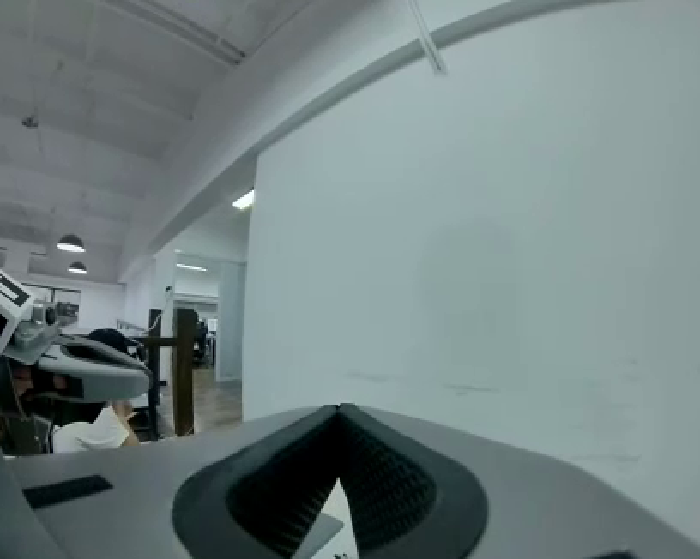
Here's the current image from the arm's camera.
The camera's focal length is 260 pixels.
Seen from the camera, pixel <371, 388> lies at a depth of 72cm.
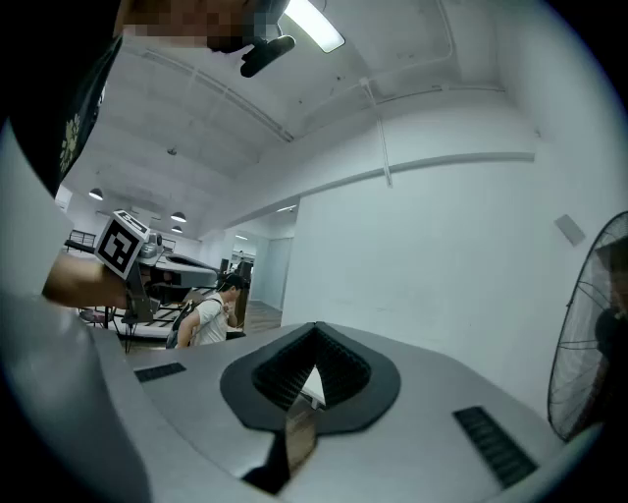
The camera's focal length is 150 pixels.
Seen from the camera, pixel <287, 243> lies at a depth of 474cm.
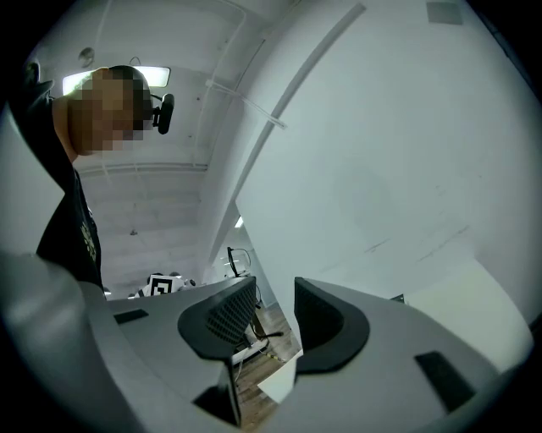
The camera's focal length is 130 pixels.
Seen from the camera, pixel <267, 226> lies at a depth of 110cm.
